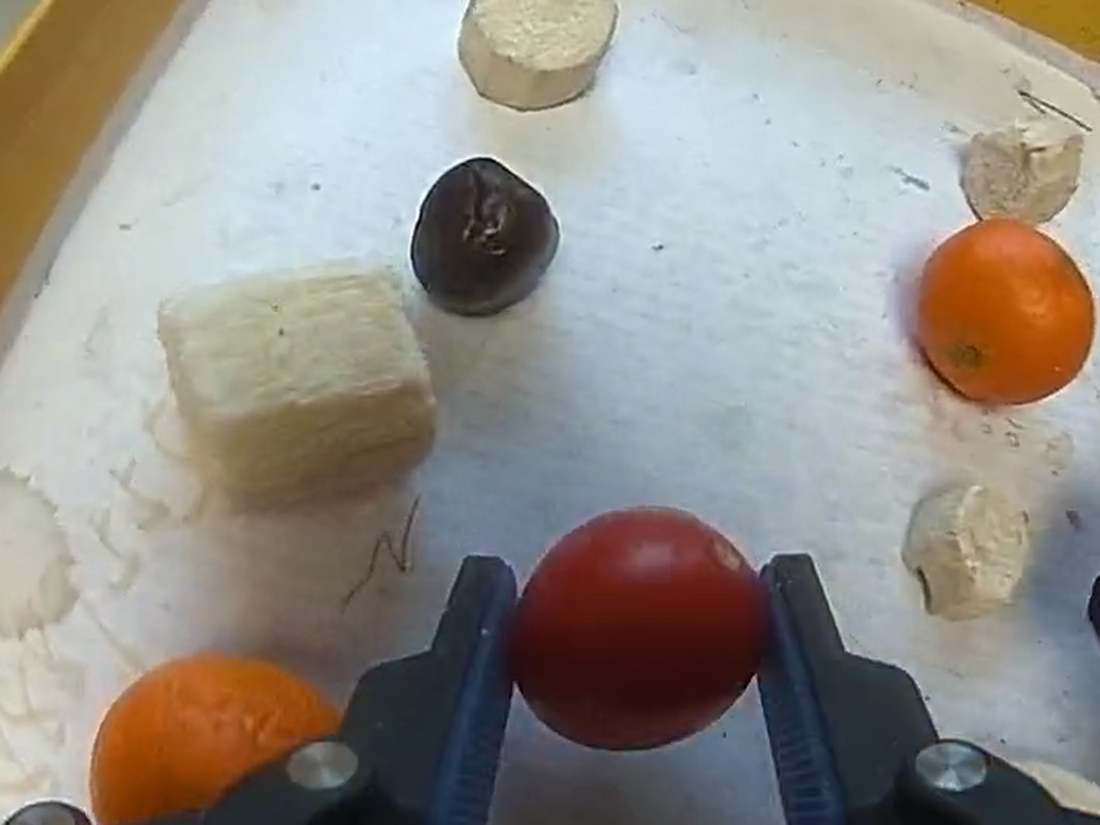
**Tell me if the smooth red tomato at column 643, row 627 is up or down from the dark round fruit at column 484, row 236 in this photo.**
Down

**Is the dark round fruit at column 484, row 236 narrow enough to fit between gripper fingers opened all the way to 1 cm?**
No

